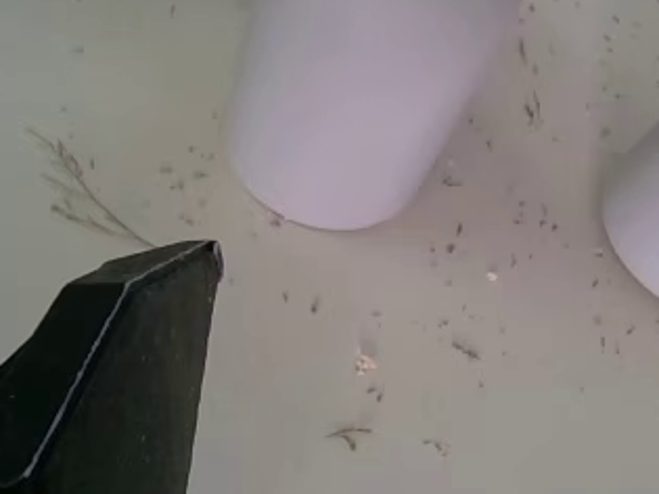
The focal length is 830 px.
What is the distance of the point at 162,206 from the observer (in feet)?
0.94

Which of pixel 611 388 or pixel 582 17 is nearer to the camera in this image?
pixel 611 388

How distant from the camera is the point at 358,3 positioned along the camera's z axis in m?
0.22

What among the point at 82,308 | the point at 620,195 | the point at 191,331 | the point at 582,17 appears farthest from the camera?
the point at 582,17

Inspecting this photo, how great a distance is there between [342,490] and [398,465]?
0.067 feet

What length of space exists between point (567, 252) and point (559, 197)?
0.03 metres

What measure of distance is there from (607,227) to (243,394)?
157 millimetres

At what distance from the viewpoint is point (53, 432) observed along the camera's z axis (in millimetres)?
64

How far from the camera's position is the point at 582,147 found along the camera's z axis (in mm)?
355

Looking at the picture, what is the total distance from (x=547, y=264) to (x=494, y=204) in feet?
0.10

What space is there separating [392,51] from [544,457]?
0.15 meters

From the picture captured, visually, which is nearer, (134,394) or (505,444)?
(134,394)

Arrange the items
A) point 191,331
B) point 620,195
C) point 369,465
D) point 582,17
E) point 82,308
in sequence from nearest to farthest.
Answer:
point 82,308, point 191,331, point 369,465, point 620,195, point 582,17

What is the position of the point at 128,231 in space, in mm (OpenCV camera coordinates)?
(-65, -6, 279)

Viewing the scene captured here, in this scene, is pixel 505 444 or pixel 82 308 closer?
pixel 82 308

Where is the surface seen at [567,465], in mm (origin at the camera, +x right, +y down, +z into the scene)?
(81, 74, 279)

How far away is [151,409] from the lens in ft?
0.27

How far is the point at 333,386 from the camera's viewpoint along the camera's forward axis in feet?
0.89

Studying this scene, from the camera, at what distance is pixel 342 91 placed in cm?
24.0

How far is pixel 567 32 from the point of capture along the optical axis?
0.39 meters

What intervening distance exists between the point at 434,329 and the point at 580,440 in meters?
0.06

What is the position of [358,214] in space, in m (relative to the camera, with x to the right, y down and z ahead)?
(0.011, -0.012, 0.292)

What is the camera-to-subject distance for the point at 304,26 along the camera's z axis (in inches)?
9.13
